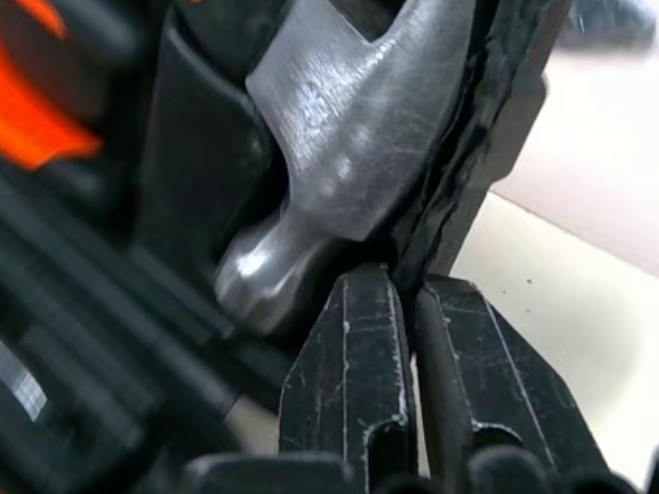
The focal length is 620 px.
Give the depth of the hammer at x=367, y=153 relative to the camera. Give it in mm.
~99 mm
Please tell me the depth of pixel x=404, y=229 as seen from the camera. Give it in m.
~0.107 m
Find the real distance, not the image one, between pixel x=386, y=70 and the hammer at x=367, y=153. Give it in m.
~0.013 m
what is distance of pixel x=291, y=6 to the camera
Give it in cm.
~10.4 cm
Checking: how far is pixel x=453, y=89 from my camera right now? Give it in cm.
~9.2 cm
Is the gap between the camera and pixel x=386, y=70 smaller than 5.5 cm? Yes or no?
no
